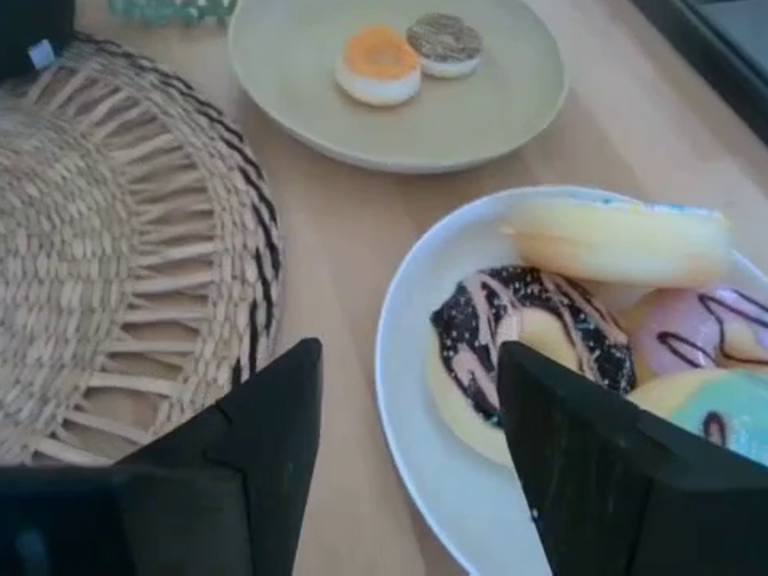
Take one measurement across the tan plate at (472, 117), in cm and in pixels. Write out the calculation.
Physical size ≈ 18.0 cm
Opposite edges: (245, 86), (565, 86)
Apparent size = 565 − 245 = 320 px
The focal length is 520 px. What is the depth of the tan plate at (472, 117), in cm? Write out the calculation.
Depth = focal length × physical size / apparent size = 520 × 18.0 / 320 = 29.2 cm
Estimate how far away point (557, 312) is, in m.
0.204
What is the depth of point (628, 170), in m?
0.297
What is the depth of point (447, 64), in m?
0.309
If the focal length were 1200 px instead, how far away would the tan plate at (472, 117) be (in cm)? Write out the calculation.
Depth = focal length × physical size / apparent size = 1200 × 18.0 / 320 = 67.5 cm
